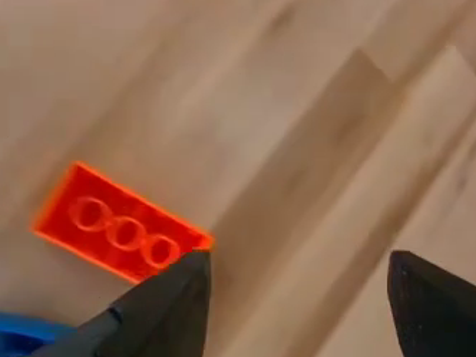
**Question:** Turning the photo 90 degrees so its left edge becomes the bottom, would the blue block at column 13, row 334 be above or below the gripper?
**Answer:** Below.

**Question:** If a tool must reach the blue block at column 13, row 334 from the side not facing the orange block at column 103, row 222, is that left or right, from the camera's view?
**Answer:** Left.

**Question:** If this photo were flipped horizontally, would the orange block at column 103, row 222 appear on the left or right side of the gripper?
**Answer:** Right.

